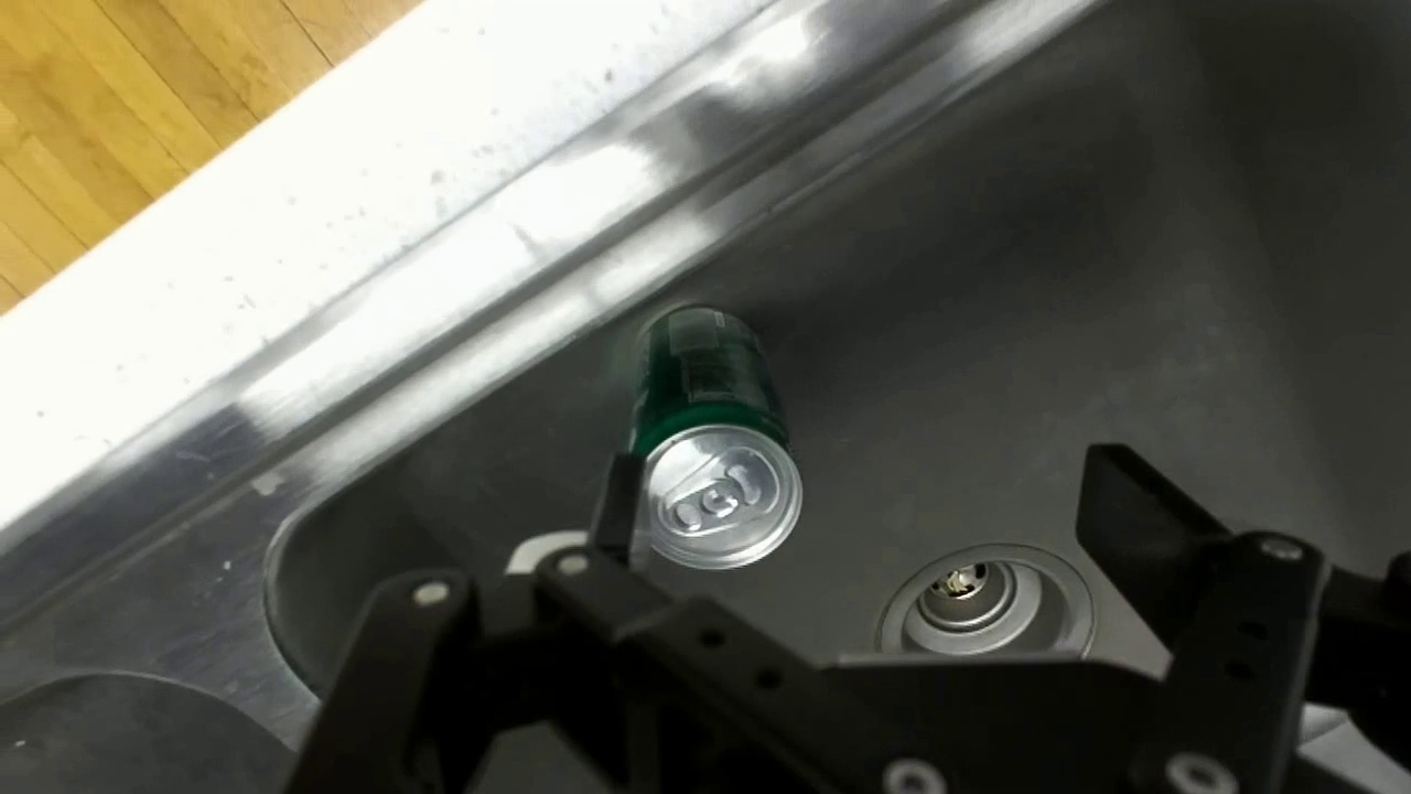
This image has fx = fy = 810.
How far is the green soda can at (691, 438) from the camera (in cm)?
25.4
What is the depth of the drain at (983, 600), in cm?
41.7
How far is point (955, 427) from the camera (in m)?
0.36
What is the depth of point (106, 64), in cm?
104.0
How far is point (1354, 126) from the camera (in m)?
0.23
